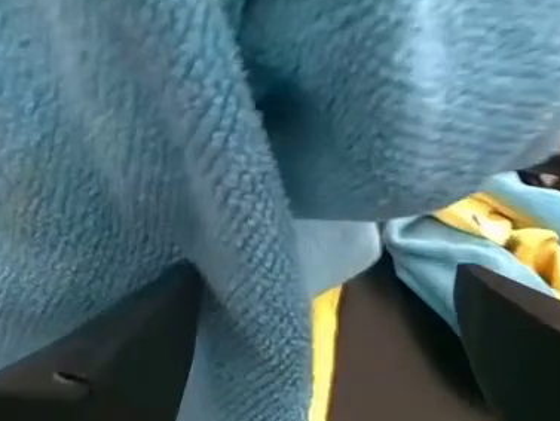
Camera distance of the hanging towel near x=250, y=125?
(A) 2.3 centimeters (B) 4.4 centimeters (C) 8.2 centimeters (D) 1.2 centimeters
C
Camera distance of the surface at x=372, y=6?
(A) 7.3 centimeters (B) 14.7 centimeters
A
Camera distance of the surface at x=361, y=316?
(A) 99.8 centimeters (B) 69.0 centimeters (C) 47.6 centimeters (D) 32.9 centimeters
D
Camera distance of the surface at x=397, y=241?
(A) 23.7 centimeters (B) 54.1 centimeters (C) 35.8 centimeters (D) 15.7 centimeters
C
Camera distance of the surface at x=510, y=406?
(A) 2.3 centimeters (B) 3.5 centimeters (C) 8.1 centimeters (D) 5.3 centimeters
C
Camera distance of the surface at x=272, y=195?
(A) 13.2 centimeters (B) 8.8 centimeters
B
